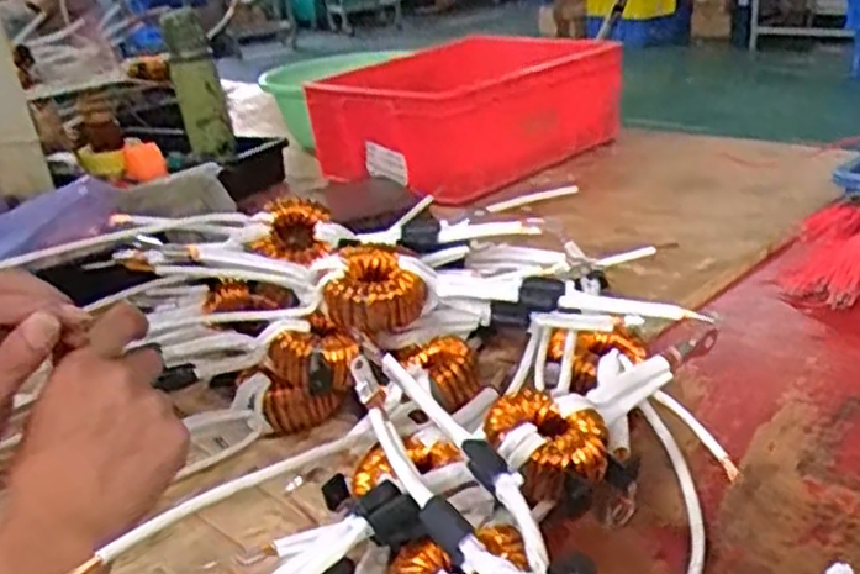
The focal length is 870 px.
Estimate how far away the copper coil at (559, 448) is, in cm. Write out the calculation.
Edges: (487, 438), (608, 439)
True size ≈ 7.8 cm
Apparent size = √((608 − 487)² + (439 − 438)²) = 121 px
Depth = focal length × true size ÷ apparent size = 870 × 7.8 ÷ 121 = 56.1 cm
